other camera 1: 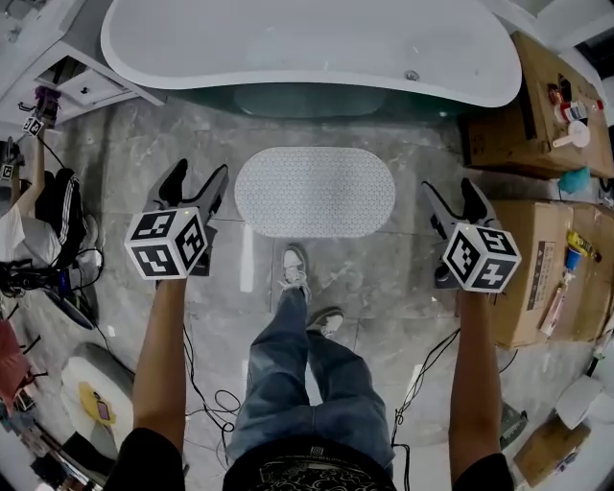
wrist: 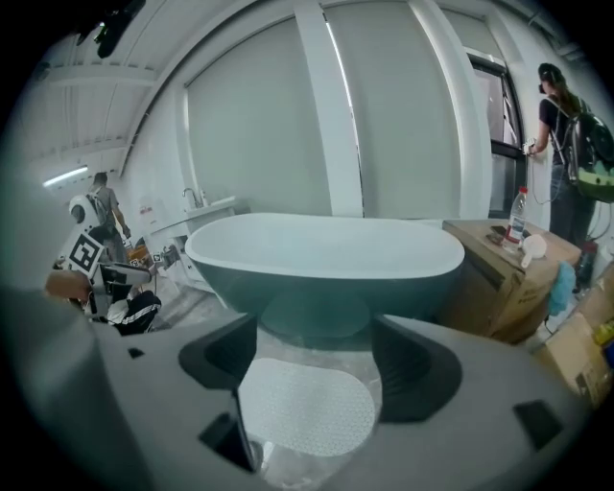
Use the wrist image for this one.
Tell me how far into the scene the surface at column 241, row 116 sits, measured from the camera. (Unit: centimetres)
about 99.5 cm

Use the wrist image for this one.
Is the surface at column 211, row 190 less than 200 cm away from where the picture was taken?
yes

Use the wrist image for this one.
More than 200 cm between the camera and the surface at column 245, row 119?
no

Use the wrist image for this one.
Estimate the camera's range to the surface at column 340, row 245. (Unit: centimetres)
about 92.6 cm

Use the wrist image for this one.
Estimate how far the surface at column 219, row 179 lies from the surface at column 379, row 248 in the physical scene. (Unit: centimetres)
about 163.8 cm

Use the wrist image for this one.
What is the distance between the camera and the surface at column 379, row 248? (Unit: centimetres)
about 81.7 cm

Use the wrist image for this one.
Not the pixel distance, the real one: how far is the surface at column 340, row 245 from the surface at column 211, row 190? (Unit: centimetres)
about 155.3 cm

